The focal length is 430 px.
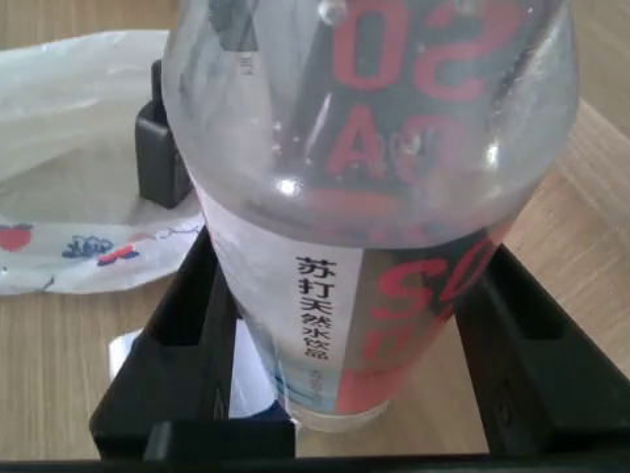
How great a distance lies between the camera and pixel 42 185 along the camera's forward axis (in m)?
0.385

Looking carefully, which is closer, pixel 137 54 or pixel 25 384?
pixel 25 384

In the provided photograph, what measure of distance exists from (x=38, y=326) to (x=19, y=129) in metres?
0.176

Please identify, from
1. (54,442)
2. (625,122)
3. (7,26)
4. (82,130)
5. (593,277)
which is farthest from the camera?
(7,26)

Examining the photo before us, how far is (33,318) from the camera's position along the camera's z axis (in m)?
0.315

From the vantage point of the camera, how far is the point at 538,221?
0.371m

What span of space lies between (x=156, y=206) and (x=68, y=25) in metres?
0.347

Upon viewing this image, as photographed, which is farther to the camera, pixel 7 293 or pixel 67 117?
pixel 67 117

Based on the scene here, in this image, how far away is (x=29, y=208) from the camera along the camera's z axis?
1.205 feet

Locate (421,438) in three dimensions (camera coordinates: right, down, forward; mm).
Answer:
(85, 161, 342)

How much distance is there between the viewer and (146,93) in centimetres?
40.9

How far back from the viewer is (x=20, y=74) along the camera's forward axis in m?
0.340

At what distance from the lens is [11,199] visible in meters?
0.366

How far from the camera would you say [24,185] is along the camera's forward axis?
0.378m

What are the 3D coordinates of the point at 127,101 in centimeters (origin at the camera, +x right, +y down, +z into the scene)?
(-18.2, -13.1, 40.9)

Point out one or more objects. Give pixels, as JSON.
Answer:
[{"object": "bottle", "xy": [369, 197]}]

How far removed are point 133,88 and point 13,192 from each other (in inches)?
5.63

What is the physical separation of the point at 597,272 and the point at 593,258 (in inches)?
0.48
